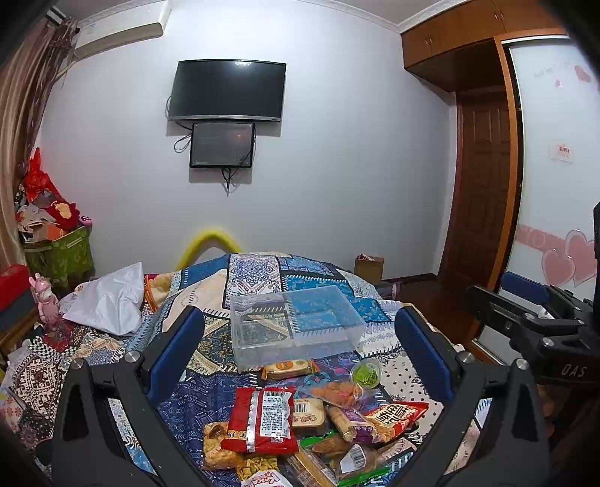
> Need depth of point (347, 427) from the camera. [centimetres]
About 19.9 centimetres.
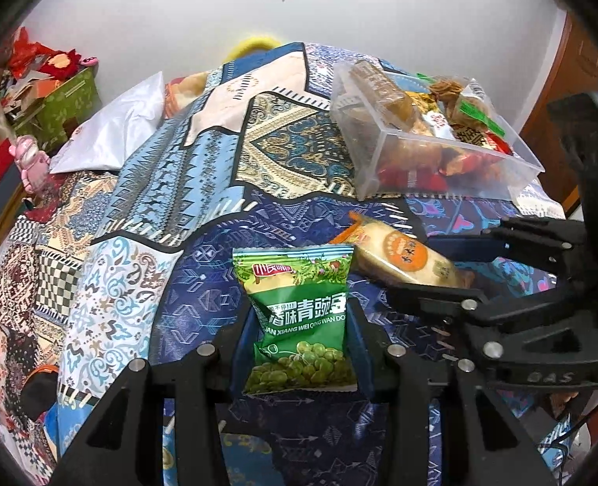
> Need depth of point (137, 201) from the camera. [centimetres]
About 20.1 centimetres.
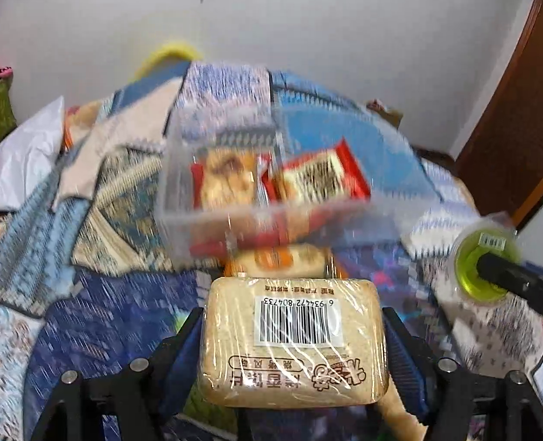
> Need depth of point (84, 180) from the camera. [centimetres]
About 26.9 centimetres.
